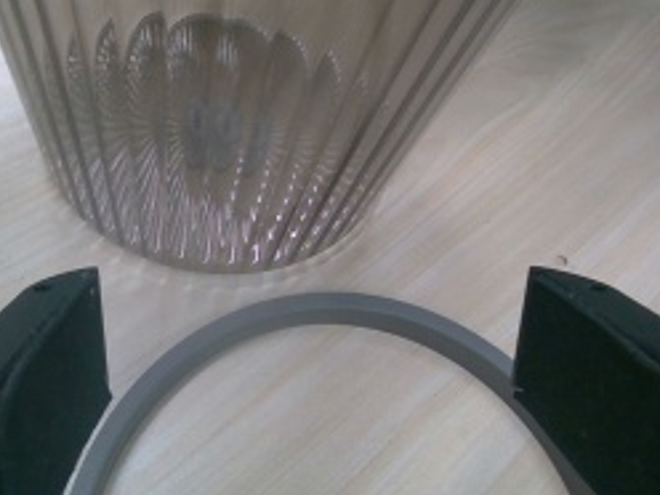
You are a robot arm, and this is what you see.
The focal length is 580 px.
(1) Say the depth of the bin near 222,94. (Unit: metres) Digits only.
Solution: 0.156
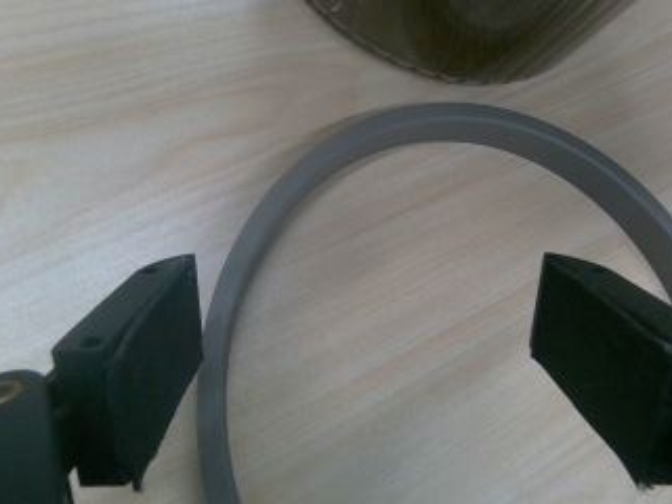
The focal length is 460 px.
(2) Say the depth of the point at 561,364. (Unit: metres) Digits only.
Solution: 0.090
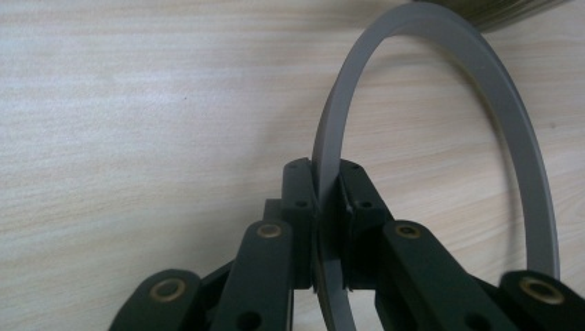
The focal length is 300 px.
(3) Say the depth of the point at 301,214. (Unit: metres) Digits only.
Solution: 0.077
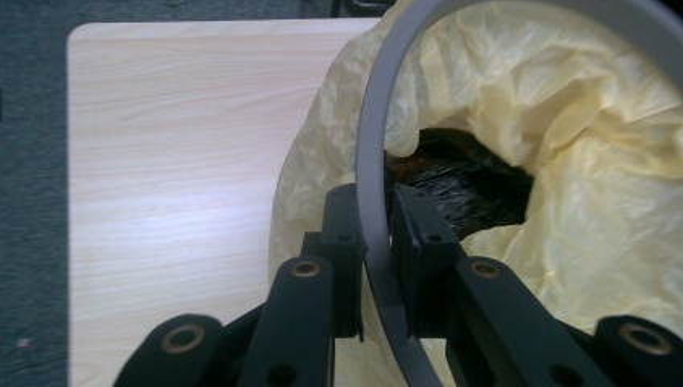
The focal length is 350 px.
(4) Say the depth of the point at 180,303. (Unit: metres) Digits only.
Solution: 0.331
